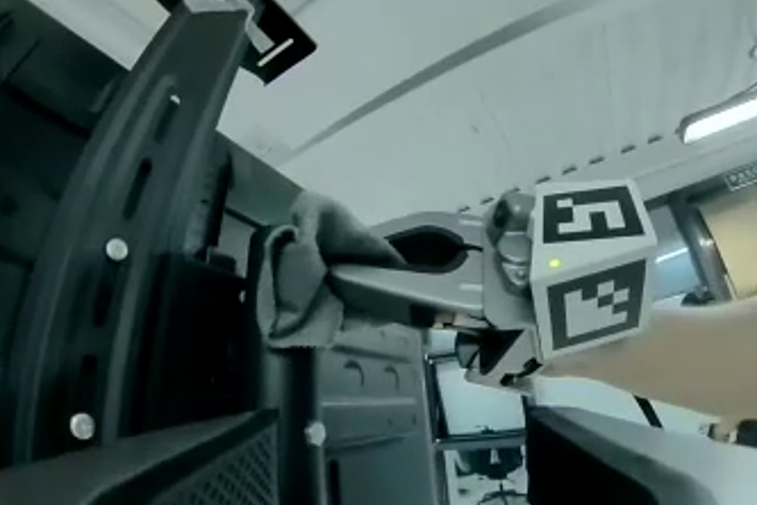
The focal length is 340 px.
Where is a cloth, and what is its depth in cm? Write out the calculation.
Position in the image: (298, 310)
Edge pixels: (267, 337), (358, 224)
Size in the image = √((358 − 267)² + (337 − 224)²) = 145 px
Physical size ≈ 8.7 cm
Depth = focal length × physical size ÷ size in the image = 340 × 8.7 ÷ 145 = 20.4 cm
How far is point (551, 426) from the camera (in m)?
0.073
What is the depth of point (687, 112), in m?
2.035
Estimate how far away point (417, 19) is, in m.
1.133
